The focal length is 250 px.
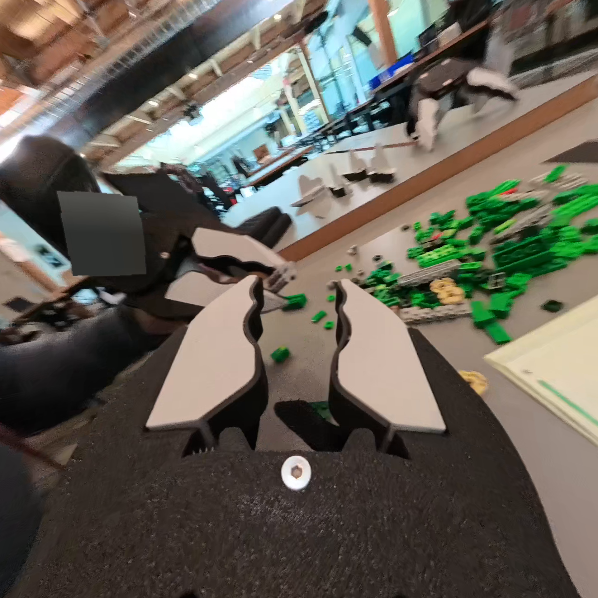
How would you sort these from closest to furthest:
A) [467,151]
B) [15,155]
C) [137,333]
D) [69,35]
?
[15,155] → [137,333] → [467,151] → [69,35]

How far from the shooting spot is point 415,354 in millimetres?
81

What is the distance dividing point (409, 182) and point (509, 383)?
0.33 meters

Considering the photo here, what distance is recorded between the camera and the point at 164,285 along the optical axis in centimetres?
19.6

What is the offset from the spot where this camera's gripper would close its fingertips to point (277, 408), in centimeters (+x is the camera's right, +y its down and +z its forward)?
(-1.6, 8.8, 3.8)

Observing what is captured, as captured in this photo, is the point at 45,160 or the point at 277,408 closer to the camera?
the point at 45,160

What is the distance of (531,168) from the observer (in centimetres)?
29.3

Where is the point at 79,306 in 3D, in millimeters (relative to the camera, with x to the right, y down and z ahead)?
(-3269, 118, 3738)

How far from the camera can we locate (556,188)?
24.0 cm

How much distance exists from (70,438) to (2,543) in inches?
82.88

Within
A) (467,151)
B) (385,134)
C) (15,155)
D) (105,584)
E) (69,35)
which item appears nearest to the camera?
(105,584)

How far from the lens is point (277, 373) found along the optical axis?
231 mm

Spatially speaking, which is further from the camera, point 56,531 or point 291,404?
point 291,404

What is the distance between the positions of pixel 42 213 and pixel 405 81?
3371mm

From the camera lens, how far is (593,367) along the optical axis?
0.408ft

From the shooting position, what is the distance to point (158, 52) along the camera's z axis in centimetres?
364.6

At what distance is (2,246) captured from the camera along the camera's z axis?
4.07 metres

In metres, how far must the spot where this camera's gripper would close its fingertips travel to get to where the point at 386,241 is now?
0.23

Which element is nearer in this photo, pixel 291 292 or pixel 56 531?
pixel 56 531

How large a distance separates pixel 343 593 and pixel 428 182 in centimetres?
45.2

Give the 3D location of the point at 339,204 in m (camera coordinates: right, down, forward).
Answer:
(0.072, -0.168, 0.447)

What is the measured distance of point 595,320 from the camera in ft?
0.46

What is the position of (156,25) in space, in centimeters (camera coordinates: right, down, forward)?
(-184.1, -352.7, 323.4)

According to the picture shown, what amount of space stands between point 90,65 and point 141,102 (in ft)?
2.22

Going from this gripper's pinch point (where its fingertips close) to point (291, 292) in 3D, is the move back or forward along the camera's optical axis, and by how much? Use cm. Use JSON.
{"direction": "forward", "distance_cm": 19.8}

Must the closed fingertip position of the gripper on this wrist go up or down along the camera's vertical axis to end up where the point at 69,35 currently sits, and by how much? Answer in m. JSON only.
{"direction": "up", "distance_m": 3.514}

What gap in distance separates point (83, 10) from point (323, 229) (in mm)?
5320
